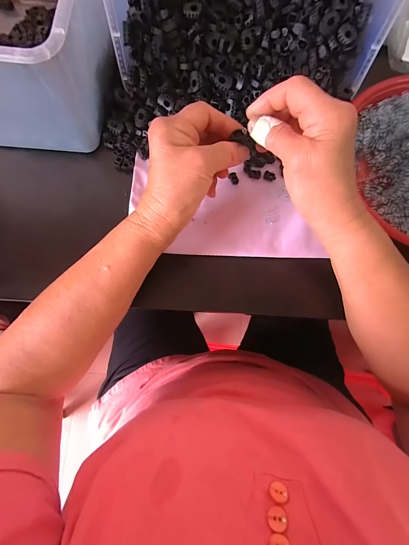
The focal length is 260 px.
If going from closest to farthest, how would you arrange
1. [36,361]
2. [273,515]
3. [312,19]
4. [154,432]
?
[273,515] → [154,432] → [36,361] → [312,19]

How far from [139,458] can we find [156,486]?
0.075ft

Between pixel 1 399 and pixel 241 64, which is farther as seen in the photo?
pixel 241 64

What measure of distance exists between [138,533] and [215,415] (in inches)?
3.58

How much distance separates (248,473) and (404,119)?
40.9cm

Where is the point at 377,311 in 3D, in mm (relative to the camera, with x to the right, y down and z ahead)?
(160, 36, 240)

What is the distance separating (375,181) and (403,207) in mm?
44

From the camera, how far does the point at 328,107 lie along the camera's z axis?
19.3 centimetres

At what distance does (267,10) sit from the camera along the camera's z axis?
0.304 meters

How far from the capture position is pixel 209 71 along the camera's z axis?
0.315 m

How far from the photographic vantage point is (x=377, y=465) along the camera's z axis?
18.7cm

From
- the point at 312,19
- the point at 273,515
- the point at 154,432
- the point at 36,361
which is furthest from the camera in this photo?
the point at 312,19

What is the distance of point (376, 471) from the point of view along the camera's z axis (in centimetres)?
18.2

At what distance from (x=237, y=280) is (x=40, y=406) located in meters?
0.225

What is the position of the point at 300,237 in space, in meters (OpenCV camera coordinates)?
(0.115, -0.042, 0.310)

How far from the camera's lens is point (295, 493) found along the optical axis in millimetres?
178

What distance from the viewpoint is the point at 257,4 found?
0.303 m

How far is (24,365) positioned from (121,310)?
0.091m

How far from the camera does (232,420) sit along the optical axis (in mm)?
221

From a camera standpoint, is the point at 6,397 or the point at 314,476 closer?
the point at 314,476

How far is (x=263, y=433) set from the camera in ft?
0.687

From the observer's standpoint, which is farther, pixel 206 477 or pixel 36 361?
pixel 36 361

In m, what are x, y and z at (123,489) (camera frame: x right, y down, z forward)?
(-0.054, 0.145, 0.174)
